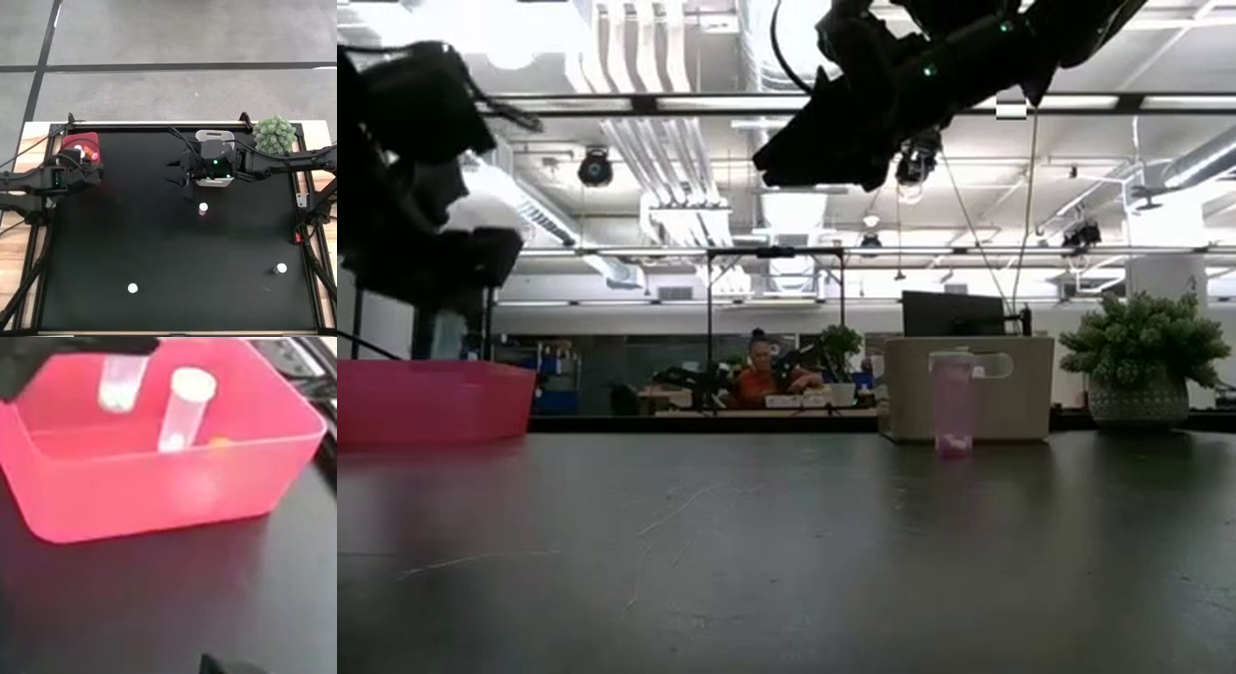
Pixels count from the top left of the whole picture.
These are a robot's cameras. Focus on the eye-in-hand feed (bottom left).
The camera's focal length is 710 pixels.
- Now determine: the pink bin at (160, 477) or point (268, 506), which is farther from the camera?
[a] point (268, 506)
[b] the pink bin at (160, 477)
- [a]
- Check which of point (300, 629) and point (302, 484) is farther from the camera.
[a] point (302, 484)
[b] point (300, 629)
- [a]
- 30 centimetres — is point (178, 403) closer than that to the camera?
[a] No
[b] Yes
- [a]
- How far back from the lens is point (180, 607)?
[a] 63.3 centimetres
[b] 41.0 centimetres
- [b]
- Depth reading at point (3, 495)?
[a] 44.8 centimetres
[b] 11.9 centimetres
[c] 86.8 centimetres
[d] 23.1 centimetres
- [a]
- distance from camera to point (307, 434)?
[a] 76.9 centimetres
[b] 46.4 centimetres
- [b]
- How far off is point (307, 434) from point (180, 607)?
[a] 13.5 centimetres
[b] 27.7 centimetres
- [a]
